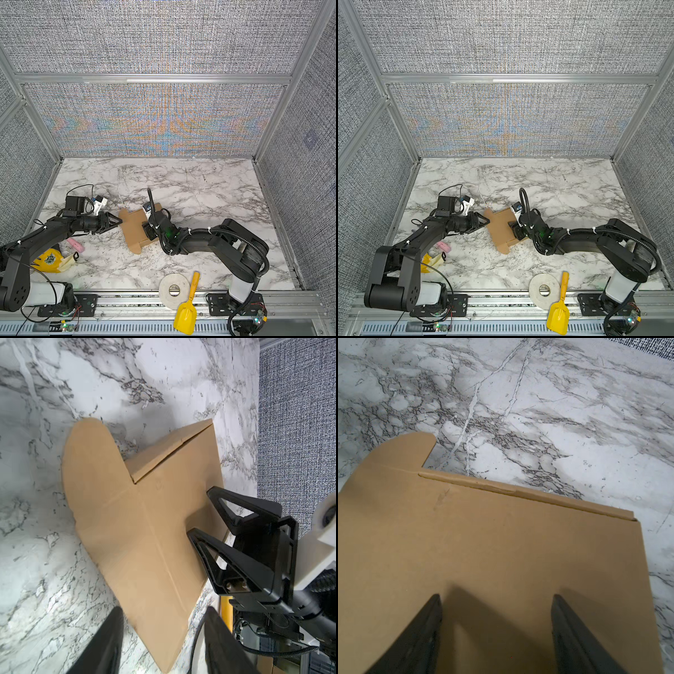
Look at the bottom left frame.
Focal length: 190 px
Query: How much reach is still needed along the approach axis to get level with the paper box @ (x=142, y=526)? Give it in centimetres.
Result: 5.5
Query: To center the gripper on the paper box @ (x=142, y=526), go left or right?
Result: left
